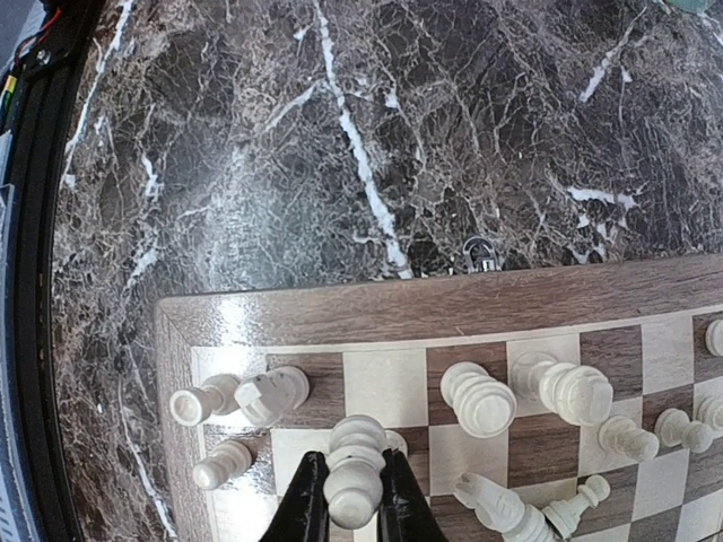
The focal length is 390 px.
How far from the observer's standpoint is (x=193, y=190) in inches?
7.35

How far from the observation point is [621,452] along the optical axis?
109 millimetres

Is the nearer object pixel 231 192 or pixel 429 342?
pixel 429 342

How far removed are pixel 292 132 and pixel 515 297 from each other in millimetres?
129

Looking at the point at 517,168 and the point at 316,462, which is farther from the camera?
the point at 517,168

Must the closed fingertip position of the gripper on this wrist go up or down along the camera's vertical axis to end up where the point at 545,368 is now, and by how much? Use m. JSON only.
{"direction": "up", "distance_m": 0.020}

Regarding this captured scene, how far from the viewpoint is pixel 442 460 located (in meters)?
0.13

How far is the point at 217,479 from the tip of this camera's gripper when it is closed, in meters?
0.06

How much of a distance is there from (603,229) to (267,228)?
0.527 ft

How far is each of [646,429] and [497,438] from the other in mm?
69

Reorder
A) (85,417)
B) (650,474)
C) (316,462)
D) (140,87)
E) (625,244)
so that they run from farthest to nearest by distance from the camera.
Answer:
1. (140,87)
2. (85,417)
3. (625,244)
4. (650,474)
5. (316,462)

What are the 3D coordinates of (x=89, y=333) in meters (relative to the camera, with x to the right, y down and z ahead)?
(-0.150, 0.035, 0.187)

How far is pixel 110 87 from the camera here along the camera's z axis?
20.8cm

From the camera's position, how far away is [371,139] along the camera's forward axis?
177 millimetres

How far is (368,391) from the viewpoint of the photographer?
139mm

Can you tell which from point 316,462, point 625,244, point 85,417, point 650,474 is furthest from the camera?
point 85,417

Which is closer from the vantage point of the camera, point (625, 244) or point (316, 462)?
point (316, 462)

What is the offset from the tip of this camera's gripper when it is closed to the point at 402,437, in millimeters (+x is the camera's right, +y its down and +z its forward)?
(19, 10, 41)

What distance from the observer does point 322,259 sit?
17.3 cm

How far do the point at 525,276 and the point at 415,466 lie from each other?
8.3cm

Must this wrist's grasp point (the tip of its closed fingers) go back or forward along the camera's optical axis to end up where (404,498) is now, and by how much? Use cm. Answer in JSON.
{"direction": "back", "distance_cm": 2.4}

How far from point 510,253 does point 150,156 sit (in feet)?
0.64

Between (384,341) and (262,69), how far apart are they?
15.8 centimetres

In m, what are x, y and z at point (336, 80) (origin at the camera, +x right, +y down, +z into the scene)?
(-0.008, -0.099, 0.183)

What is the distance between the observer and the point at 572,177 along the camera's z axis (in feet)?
0.53

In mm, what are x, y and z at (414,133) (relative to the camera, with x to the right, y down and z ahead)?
(30, -65, 174)

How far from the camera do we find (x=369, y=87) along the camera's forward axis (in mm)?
180
